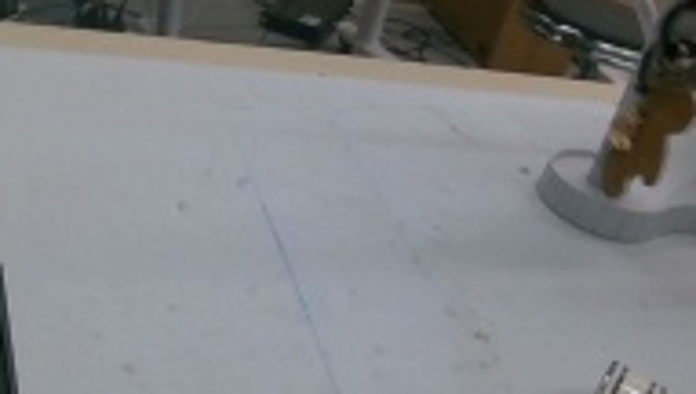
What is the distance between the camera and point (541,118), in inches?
about 18.3 inches
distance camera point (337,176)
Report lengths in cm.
about 35.1 centimeters
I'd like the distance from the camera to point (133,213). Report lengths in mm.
about 292 millimeters
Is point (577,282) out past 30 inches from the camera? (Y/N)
N
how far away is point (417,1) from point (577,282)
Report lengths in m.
about 2.630 meters
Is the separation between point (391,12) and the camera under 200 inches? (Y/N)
Y
